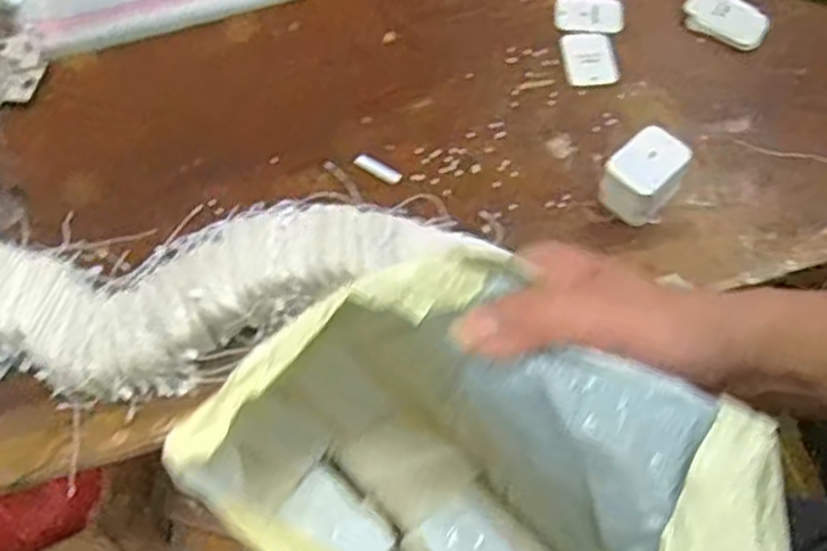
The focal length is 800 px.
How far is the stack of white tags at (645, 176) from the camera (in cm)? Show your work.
Endpoints: (672, 134), (614, 215)
Physical span ≈ 9.3 cm
Span in the image = √((672 - 614)² + (215 - 134)²) = 100 px
Distance from the camera = focal length · physical span / span in the image = 800 · 9.3 / 100 = 74.4 cm
